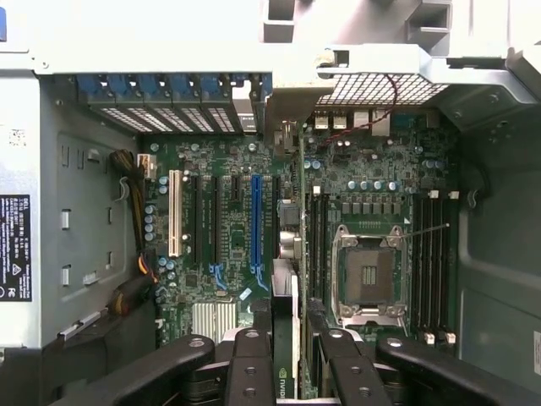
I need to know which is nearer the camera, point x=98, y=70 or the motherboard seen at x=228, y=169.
point x=98, y=70
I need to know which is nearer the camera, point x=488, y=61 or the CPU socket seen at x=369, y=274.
point x=488, y=61
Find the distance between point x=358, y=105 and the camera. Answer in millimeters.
300 millimeters
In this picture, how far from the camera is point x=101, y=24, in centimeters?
36.0 centimeters
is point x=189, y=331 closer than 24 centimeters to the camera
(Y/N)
N
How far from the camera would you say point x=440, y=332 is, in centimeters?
32.3 centimeters
